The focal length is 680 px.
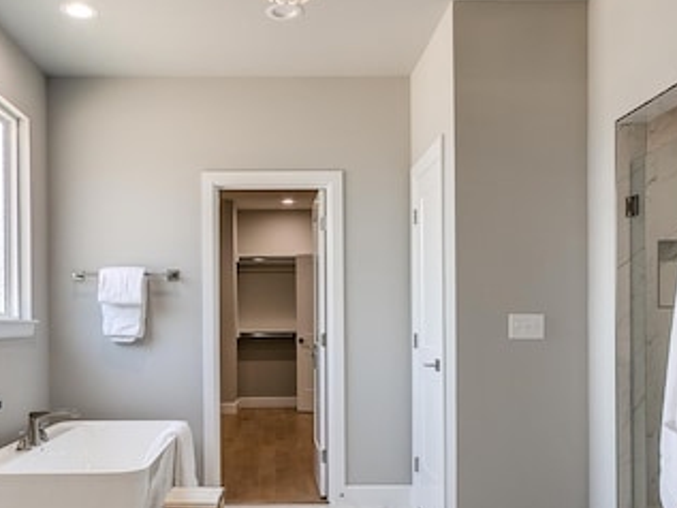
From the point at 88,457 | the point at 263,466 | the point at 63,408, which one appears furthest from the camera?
the point at 263,466

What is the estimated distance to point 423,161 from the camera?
3.82m

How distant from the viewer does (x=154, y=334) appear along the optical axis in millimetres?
4043

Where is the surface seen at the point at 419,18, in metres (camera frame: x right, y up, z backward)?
(0.38, 1.14, -3.47)

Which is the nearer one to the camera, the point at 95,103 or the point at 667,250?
the point at 667,250

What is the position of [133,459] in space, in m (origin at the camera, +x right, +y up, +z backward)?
(-0.95, -0.95, -2.98)

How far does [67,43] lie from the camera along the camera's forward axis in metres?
3.61

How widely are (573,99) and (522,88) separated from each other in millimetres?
243

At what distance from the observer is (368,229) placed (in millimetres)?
4200

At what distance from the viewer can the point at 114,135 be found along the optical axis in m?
4.12

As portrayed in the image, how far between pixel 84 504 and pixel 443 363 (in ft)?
5.78

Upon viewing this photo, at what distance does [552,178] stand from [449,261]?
60 cm

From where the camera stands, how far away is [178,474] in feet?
11.1

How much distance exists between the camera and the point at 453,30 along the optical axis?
10.8 ft

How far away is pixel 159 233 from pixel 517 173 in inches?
83.5

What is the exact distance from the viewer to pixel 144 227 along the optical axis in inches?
161

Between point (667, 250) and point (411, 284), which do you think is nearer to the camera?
point (667, 250)

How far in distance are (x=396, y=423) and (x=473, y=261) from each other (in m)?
1.38

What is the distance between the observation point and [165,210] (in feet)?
13.5

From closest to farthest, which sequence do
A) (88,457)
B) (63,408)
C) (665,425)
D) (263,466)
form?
(665,425), (88,457), (63,408), (263,466)

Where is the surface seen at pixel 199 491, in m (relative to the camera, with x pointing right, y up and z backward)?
(-0.60, -1.03, -2.81)

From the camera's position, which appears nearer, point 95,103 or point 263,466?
point 95,103

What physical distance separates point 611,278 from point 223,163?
232 centimetres
